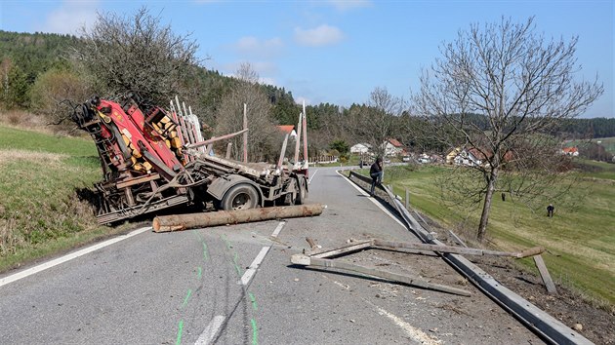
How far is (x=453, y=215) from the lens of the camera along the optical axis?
26.0 meters

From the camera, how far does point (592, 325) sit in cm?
551

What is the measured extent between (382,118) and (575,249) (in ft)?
64.4

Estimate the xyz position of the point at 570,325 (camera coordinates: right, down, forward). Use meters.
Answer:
(2.89, 1.68, 5.34)

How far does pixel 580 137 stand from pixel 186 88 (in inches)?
630

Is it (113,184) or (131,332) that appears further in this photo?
(113,184)

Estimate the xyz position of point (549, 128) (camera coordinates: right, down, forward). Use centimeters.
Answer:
(793, -146, 1595)

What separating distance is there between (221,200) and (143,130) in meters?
2.47

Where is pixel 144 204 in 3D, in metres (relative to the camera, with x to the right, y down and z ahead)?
(-3.58, 0.70, 10.71)

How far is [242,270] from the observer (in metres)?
7.12

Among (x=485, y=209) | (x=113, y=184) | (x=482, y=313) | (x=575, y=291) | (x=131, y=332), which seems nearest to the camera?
(x=131, y=332)

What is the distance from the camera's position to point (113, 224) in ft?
35.9

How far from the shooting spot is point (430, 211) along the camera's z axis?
83.8 feet

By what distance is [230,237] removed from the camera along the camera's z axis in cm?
975

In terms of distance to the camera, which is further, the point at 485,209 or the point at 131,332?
the point at 485,209

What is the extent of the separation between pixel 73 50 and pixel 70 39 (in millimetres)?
4527

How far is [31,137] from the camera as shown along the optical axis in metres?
26.0

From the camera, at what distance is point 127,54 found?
18.6 metres

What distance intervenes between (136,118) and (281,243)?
485 centimetres

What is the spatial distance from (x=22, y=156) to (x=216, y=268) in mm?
11206

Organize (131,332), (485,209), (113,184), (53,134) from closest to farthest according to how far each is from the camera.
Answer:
(131,332) → (113,184) → (485,209) → (53,134)

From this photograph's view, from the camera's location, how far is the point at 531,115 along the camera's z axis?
1586 cm
